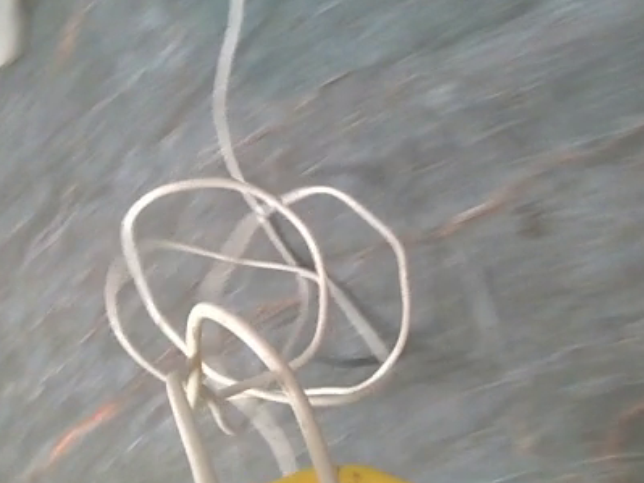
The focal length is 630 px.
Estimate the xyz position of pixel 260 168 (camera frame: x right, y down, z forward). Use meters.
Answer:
(-0.019, -0.023, 0.199)

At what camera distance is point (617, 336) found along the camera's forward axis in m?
0.125

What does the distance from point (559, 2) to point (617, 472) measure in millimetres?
101

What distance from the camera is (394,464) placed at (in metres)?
0.156

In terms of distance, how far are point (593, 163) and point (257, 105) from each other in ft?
0.357

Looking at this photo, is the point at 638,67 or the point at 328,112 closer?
the point at 638,67

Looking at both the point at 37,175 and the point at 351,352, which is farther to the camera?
the point at 37,175

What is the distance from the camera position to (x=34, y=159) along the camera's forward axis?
0.994ft

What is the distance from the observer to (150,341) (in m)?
0.228

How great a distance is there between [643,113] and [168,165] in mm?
160

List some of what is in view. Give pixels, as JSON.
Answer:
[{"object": "thin white knotted cable", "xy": [262, 301]}]

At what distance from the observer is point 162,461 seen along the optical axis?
218mm

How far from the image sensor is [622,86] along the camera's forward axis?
12.9cm

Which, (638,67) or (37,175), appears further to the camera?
(37,175)

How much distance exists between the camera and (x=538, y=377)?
0.134m

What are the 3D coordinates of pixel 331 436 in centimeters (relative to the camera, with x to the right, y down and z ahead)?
(0.3, 5.3, 17.0)

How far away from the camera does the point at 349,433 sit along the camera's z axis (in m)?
0.167
